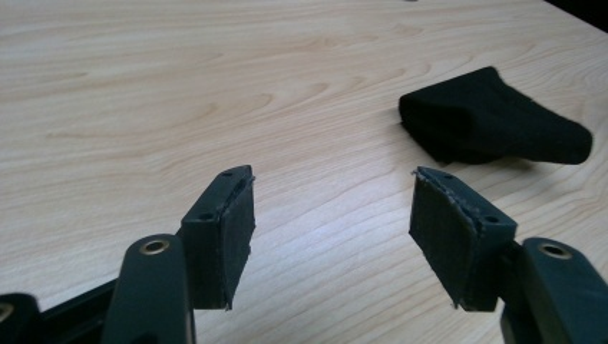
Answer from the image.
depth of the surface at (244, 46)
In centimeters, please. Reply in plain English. Relative to the camera, the surface at (244, 46) sits at a depth of 27.3 centimetres.
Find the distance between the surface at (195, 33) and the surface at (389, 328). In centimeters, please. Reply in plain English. Straight-line distance, the surface at (195, 33) to the surface at (389, 328): 27.1 centimetres.
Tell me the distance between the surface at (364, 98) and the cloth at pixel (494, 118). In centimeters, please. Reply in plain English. A straight line from the surface at (364, 98) to the cloth at pixel (494, 118) would be 9.6 centimetres long.
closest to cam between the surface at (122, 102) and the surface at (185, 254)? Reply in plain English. Comparing the surface at (122, 102) with the surface at (185, 254), the nearer to the camera is the surface at (185, 254).
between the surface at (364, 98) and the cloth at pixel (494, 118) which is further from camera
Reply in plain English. Between the surface at (364, 98) and the cloth at pixel (494, 118), the greater distance from the camera belongs to the surface at (364, 98).
